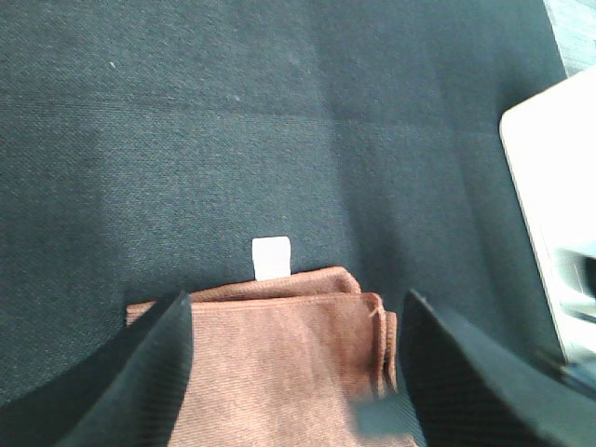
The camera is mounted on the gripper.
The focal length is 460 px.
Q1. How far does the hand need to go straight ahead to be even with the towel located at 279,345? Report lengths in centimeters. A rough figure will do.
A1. around 13cm

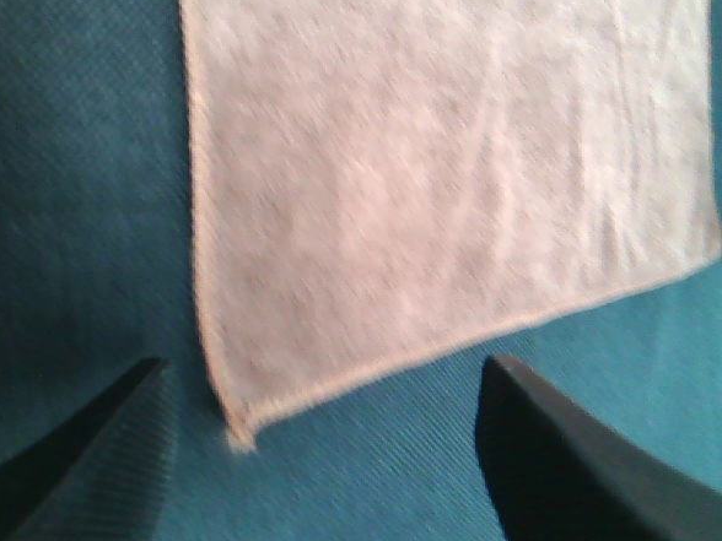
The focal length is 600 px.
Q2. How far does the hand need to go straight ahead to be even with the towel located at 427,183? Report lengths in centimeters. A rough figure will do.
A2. around 9cm

